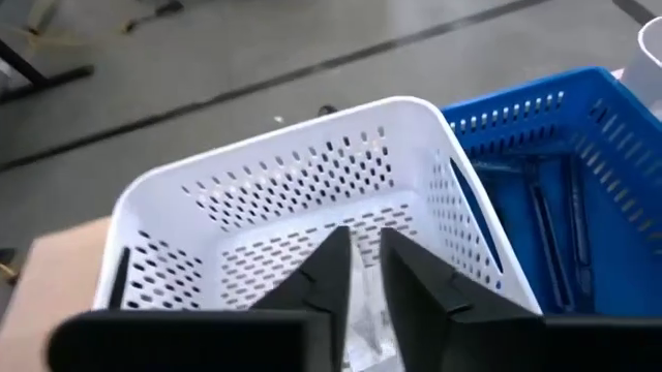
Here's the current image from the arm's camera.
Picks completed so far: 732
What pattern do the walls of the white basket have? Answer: They have rows of small, elongated holes.
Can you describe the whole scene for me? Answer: A dark gripper reaches over a white plastic basket that has something clear or whitish near its jaws. A blue basket holding some dark, long-handled items sits beside it, and a white container is partly in view at the right edge. Behind them is a grey floor with dark lines across it.
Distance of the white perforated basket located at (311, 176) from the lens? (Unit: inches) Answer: 9 inches
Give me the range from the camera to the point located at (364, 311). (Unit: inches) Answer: 8 inches
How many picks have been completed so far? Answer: So far, 732 picks have been completed.
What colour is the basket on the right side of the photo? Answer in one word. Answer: Blue
